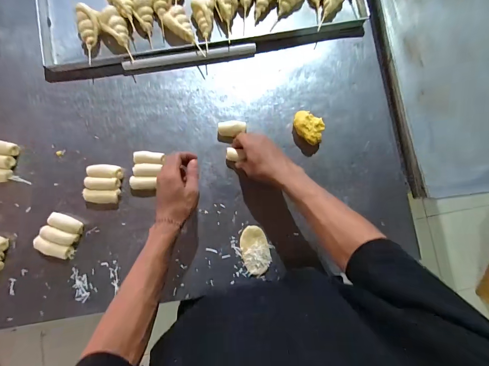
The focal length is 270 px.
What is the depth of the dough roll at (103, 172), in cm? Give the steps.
Endpoints: (85, 169), (124, 172)
Physical size ~ 7.9 cm
Size in pixels = sqrt((124 - 85)**2 + (172 - 169)**2) = 39 px
Depth = focal length * physical size / size in pixels = 270 * 7.9 / 39 = 54.7 cm
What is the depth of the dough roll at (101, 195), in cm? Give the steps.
Endpoints: (82, 195), (119, 196)
Physical size ~ 7.5 cm
Size in pixels = sqrt((119 - 82)**2 + (196 - 195)**2) = 37 px
Depth = focal length * physical size / size in pixels = 270 * 7.5 / 37 = 54.7 cm
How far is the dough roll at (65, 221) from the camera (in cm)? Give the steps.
Endpoints: (48, 216), (83, 230)
Physical size ~ 7.3 cm
Size in pixels = sqrt((83 - 48)**2 + (230 - 216)**2) = 38 px
Depth = focal length * physical size / size in pixels = 270 * 7.3 / 38 = 51.9 cm
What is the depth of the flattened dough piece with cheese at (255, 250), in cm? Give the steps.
Endpoints: (248, 225), (260, 275)
Physical size ~ 10.6 cm
Size in pixels = sqrt((260 - 248)**2 + (275 - 225)**2) = 51 px
Depth = focal length * physical size / size in pixels = 270 * 10.6 / 51 = 56.1 cm
